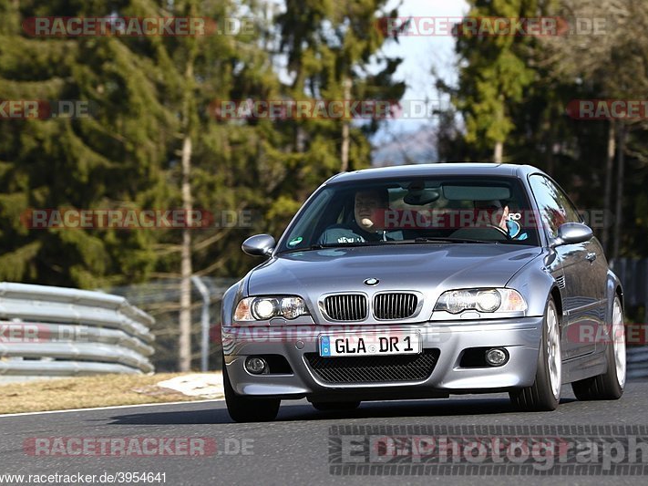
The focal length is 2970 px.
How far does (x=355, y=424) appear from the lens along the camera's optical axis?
1658 centimetres

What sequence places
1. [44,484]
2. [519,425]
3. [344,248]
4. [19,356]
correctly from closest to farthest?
[44,484] → [519,425] → [344,248] → [19,356]

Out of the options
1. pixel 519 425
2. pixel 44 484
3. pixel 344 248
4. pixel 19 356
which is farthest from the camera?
pixel 19 356

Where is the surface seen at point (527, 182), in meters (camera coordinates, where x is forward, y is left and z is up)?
(19.73, -1.35, 0.40)

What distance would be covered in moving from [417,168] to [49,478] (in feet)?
24.4

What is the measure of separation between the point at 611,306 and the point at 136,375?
337 inches

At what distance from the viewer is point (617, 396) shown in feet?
68.6

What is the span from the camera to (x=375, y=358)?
16609mm

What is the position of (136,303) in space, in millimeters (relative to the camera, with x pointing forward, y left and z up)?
(56440, 3573, -1145)

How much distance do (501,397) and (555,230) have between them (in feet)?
9.71

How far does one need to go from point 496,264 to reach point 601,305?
3712 millimetres

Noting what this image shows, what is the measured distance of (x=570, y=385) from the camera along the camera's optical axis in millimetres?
26733

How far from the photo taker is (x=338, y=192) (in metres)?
20.2

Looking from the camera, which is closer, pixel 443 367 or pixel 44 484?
pixel 44 484

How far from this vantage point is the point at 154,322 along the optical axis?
38.2 m

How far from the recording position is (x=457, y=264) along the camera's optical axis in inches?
675

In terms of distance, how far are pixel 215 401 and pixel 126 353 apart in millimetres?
8991

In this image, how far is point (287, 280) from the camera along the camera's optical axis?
1739cm

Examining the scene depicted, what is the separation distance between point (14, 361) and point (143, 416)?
8.54 meters

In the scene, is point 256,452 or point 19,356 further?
point 19,356

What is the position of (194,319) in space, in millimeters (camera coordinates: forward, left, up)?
(77440, 3379, -1999)

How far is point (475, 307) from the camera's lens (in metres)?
16.7

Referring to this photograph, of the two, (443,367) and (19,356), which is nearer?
(443,367)
